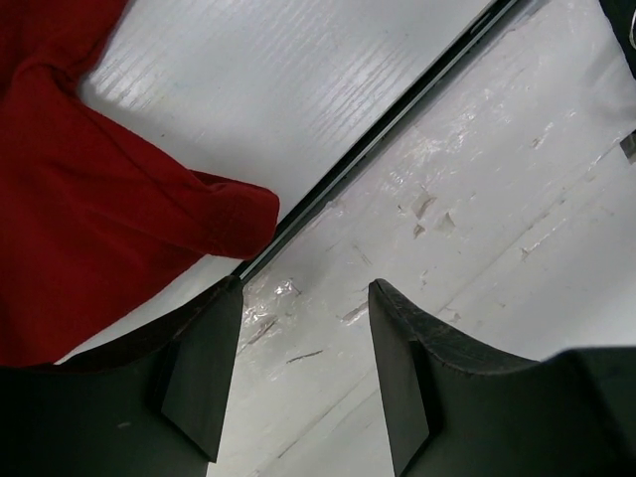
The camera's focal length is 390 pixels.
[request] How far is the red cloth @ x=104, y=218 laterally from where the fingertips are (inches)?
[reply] For the red cloth @ x=104, y=218: 3.0 inches left.
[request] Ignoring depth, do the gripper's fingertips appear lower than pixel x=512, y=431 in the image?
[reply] No.
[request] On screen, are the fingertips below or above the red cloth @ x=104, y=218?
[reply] The fingertips appear below the red cloth @ x=104, y=218 in the picture.
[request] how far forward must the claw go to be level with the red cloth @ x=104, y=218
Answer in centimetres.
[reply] About 1.8 centimetres, forward only.
